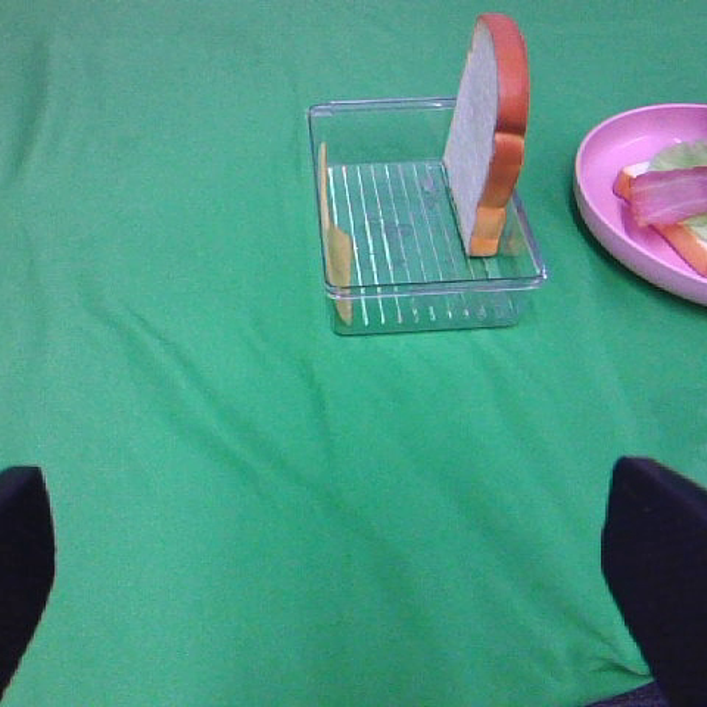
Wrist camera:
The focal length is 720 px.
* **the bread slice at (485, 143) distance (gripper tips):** 37.2 centimetres
